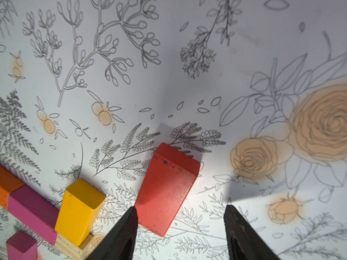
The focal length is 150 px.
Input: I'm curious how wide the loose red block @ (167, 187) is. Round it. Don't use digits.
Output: three centimetres
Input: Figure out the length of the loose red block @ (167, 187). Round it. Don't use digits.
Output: six centimetres
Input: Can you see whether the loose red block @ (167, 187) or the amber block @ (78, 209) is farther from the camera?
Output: the amber block
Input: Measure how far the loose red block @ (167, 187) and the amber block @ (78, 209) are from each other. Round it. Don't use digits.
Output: nine centimetres
